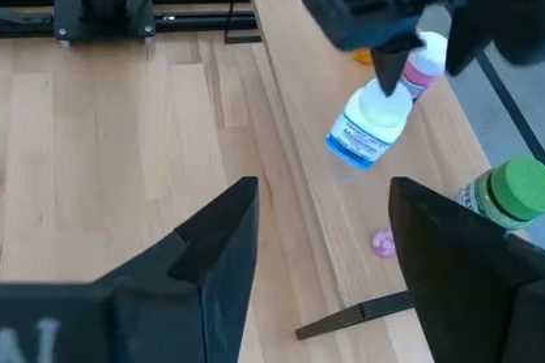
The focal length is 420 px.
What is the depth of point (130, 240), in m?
0.450
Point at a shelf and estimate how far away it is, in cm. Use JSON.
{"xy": [294, 116], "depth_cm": 40.2}
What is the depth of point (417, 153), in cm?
40.9
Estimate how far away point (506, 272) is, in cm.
6.0
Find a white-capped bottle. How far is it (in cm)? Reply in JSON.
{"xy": [367, 127], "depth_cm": 33.8}
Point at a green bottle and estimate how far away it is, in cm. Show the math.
Location: (506, 200)
Edge pixels: (493, 168), (526, 225)
Size in pixels = √((526 - 493)² + (225 - 168)²) = 66 px
Physical size ≈ 4.5 cm
Distance from the camera = focal length · physical size / size in pixels = 420 · 4.5 / 66 = 28.6 cm
